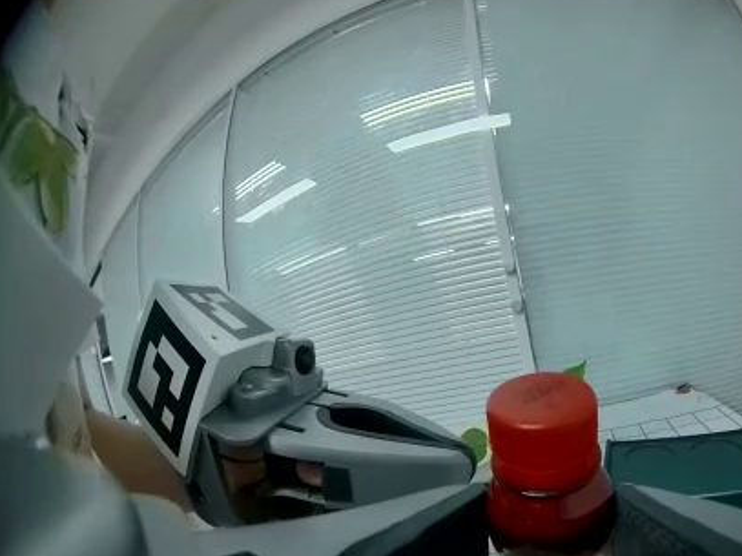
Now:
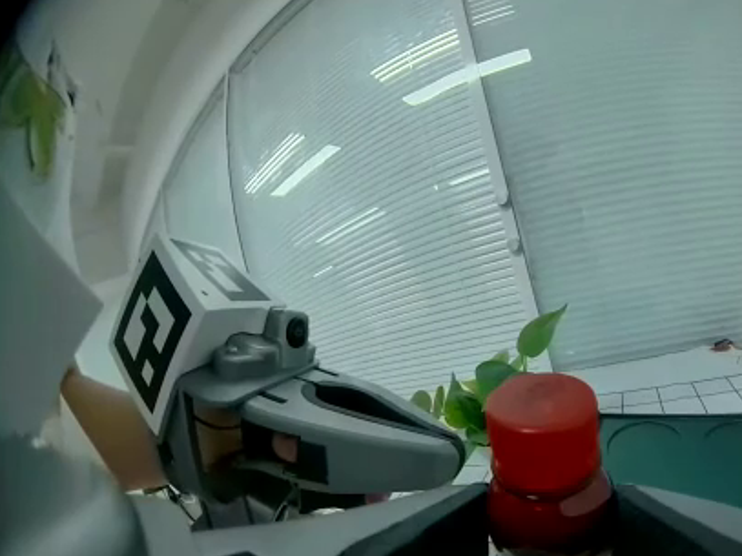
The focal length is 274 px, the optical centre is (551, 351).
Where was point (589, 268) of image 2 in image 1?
[578, 327]
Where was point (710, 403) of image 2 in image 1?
[681, 431]
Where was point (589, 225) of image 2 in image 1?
[579, 292]
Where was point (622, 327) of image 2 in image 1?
[603, 375]
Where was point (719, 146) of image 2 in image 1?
[681, 232]
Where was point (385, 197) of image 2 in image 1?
[396, 249]
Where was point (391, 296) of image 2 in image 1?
[392, 341]
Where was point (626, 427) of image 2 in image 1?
[632, 448]
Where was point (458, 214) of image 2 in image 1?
[466, 273]
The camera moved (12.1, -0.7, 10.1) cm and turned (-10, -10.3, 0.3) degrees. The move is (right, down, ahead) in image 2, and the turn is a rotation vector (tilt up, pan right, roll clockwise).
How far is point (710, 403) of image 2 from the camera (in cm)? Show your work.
Match in image 1: (681, 431)
Lens distortion: too large to triangulate
Estimated depth ≈ 42.4 cm
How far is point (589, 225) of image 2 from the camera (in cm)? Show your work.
Match in image 1: (579, 292)
Lens distortion: too large to triangulate
Estimated depth ≈ 59.2 cm
